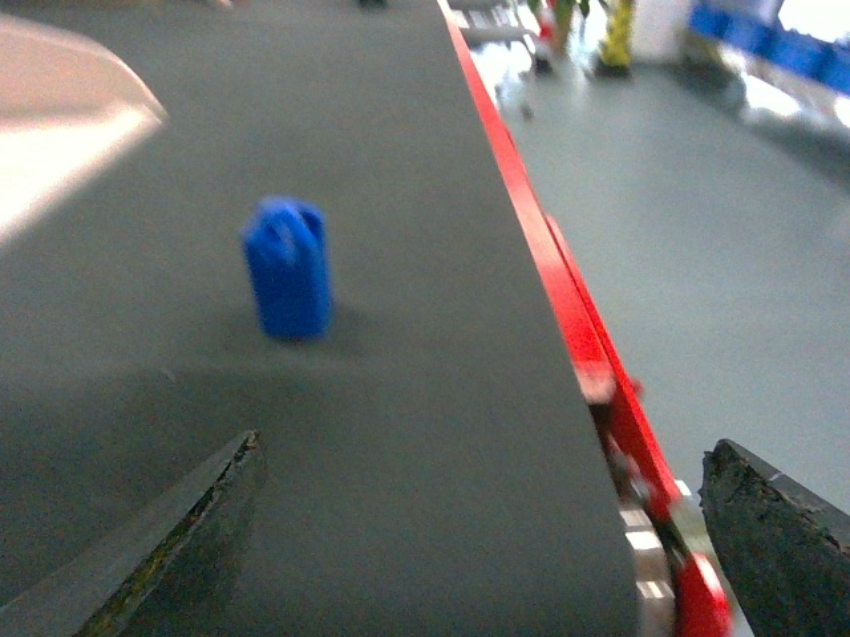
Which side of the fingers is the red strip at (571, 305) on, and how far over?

4.0 in right

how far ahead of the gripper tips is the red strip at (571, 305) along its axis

roughly 12.9 in

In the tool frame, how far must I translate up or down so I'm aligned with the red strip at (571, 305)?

5.5 in down

